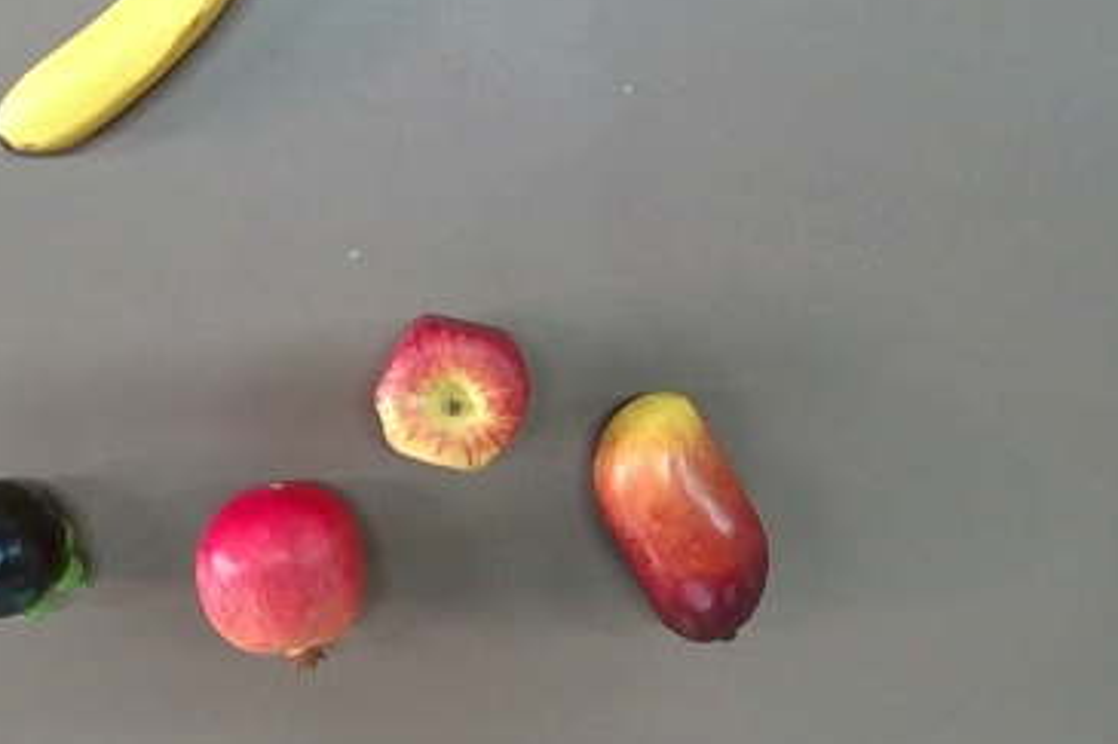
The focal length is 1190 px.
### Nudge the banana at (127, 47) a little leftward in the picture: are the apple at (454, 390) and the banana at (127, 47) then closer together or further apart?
Further apart

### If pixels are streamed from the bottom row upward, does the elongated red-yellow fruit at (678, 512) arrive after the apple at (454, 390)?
No

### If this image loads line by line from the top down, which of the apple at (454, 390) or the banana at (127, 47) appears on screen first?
The banana

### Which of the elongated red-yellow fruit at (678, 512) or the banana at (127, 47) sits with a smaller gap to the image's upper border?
The banana

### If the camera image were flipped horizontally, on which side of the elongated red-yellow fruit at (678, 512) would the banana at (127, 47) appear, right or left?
Right

